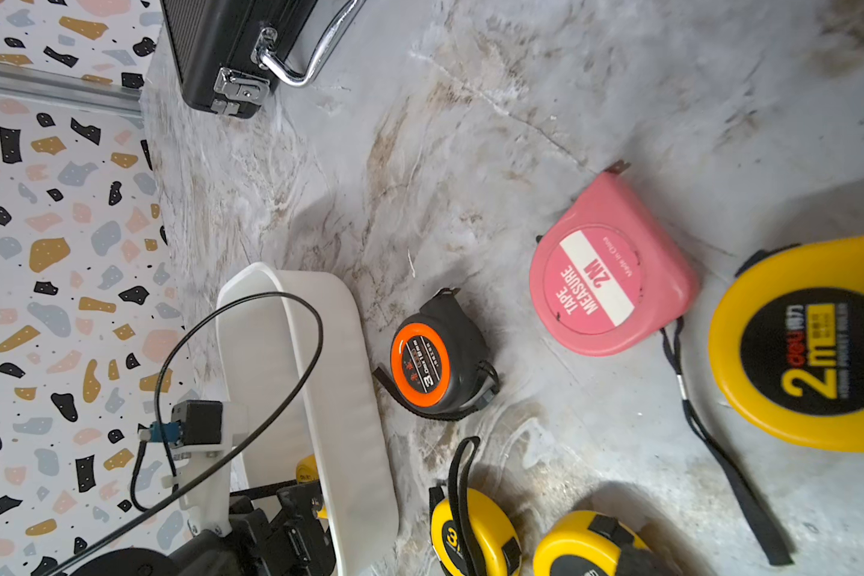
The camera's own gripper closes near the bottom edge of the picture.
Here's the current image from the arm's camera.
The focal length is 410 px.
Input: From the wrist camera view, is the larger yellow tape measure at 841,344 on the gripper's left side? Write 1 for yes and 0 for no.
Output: 0
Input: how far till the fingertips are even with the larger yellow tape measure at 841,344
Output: 4.0cm.
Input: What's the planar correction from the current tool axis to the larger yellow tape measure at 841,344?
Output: Right: 11.5cm, then up: 3.6cm.
